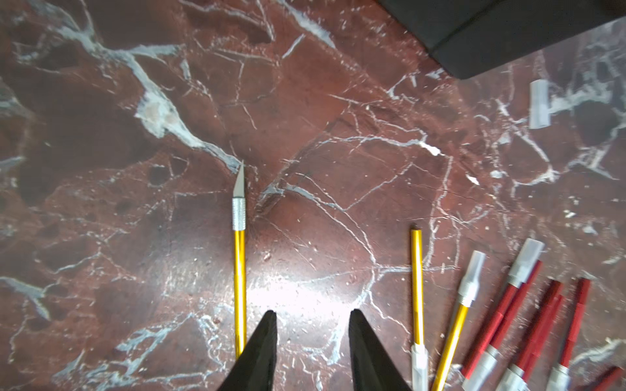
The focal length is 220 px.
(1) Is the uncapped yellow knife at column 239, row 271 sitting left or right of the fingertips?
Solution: That's left.
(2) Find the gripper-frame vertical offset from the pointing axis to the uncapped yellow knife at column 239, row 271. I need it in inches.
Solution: The gripper should go 0.8in down.
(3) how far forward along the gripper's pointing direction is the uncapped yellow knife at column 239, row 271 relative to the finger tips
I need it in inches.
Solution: 1.8in along the approach axis.
